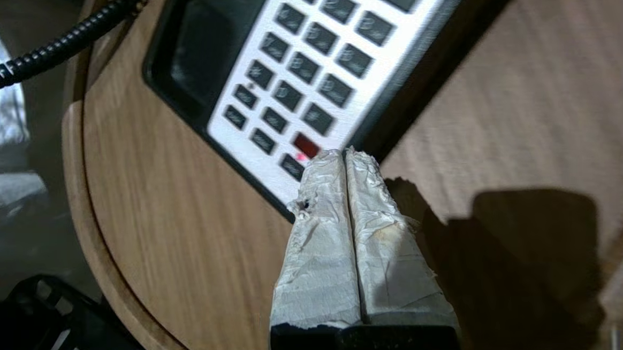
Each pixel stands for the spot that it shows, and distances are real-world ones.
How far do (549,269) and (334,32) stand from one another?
0.14 metres

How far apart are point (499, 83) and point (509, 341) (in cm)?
12.0

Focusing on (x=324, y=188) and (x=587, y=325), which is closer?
(x=324, y=188)

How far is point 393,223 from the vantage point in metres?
0.09

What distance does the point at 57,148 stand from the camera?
478 millimetres

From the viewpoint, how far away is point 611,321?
136 millimetres

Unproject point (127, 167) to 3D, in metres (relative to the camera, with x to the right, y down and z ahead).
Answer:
(-0.143, -0.006, 0.266)

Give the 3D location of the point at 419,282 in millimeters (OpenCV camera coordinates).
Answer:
(24, 24, 75)

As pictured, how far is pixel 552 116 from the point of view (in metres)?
0.15

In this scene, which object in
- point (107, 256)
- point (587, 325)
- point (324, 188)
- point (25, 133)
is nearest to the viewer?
point (324, 188)

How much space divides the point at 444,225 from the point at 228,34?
14.8 cm

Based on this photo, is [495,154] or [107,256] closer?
[495,154]

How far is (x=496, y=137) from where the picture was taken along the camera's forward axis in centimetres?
16.0

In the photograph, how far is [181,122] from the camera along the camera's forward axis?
9.49 inches

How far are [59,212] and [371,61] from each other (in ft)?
1.85

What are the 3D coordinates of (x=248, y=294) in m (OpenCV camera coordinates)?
(-0.040, 0.076, 0.216)

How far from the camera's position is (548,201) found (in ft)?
0.49

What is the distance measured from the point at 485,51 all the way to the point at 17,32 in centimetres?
48.9

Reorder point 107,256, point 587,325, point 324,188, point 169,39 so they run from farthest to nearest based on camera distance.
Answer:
point 107,256 → point 169,39 → point 587,325 → point 324,188

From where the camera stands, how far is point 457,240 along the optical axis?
16.7cm

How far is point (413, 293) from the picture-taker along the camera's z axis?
0.07 meters

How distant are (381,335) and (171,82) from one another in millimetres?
193

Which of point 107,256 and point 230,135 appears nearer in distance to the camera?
point 230,135
